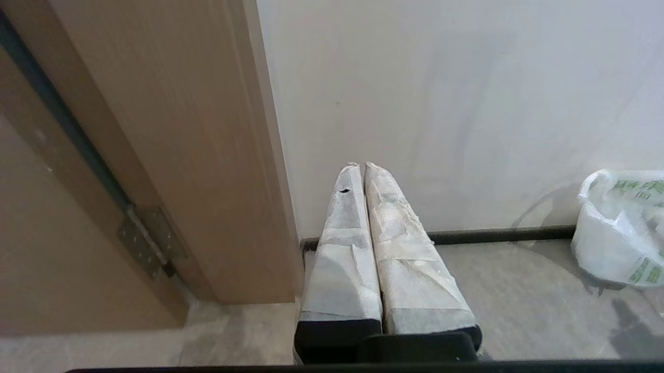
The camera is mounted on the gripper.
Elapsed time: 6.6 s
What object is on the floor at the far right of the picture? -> A white plastic bag
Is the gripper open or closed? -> The gripper is closed.
In this picture, how far from the camera is the trash bag located at [617, 233]? -> Approximately 0.665m.
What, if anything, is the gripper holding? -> Nothing
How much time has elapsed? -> 6.6 s
